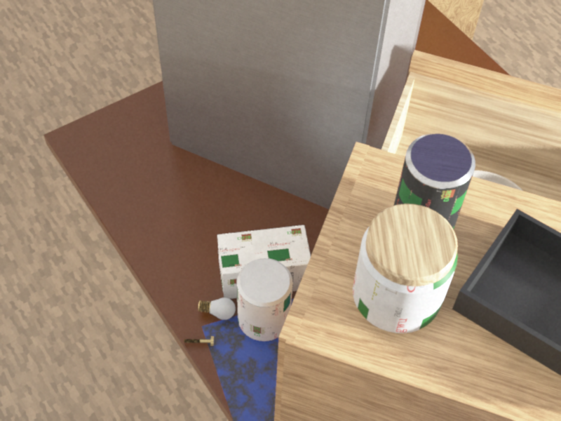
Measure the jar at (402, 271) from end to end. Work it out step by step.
Actual span ≈ 12.7 cm
Opposite edges: (383, 329), (424, 207)
Apparent span = √((424 − 383)² + (329 − 207)²) = 129 px
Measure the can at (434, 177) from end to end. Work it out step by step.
Actual span ≈ 7.2 cm
Opposite edges: (424, 206), (449, 136)
Apparent span = √((449 − 424)² + (206 − 136)²) = 74 px
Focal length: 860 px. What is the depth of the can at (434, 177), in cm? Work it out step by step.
Distance from the camera = focal length × actual span ÷ apparent span = 860 × 7.2 ÷ 74 = 83.7 cm
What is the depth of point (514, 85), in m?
1.059
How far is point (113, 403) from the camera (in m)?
2.120
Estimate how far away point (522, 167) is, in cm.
115.8
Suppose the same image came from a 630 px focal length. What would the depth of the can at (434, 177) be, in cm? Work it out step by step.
Distance from the camera = focal length × actual span ÷ apparent span = 630 × 7.2 ÷ 74 = 61.3 cm
